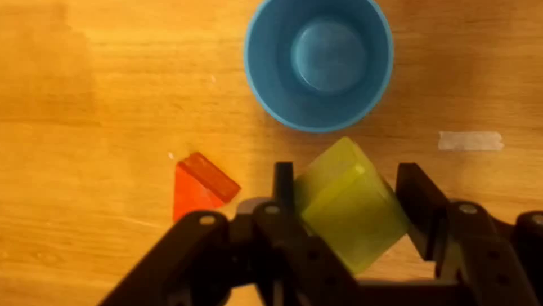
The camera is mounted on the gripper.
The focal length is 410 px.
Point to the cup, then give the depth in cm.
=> x=270, y=75, 27 cm
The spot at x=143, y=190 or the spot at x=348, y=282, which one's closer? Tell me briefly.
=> The spot at x=348, y=282.
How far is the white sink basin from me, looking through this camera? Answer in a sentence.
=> This photo doesn't show any white sink basin.
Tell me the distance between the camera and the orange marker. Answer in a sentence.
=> I don't see the orange marker anywhere in the frame.
